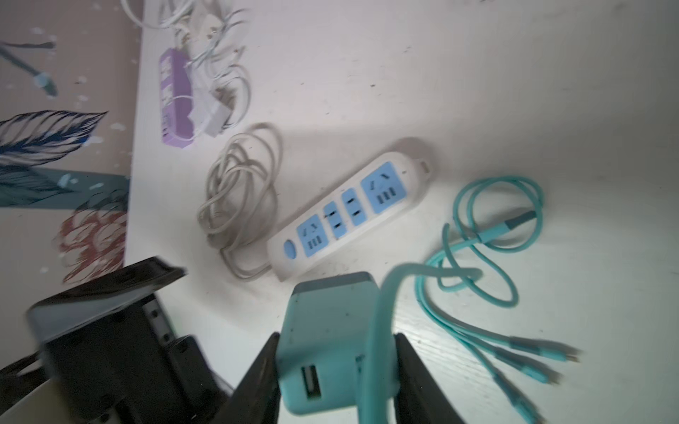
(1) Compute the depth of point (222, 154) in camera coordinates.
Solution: Depth: 36.6 centimetres.
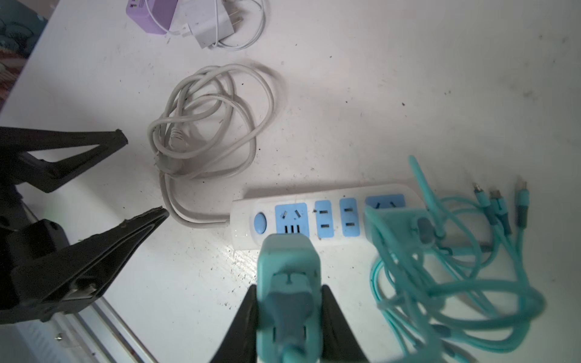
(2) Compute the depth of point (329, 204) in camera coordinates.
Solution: Depth: 20.0 centimetres.
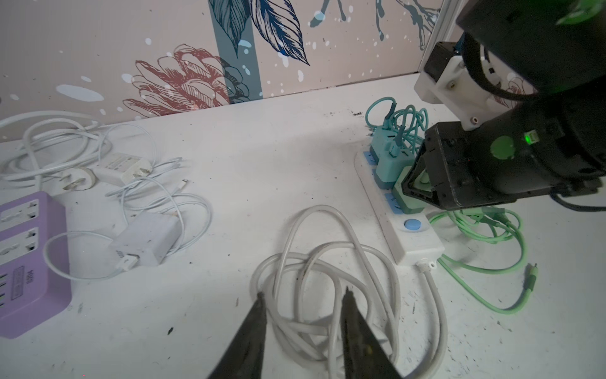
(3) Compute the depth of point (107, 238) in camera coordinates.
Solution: Depth: 26.8 centimetres.
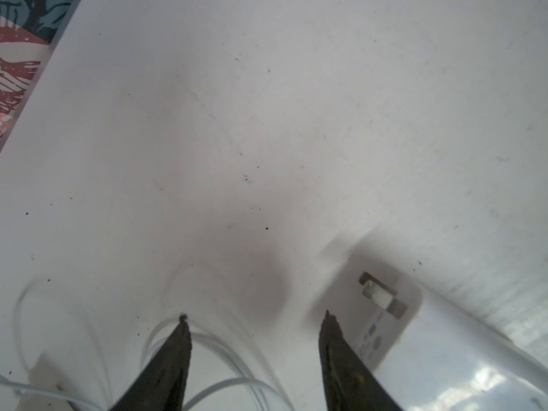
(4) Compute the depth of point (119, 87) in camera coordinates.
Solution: Depth: 14.3 centimetres.
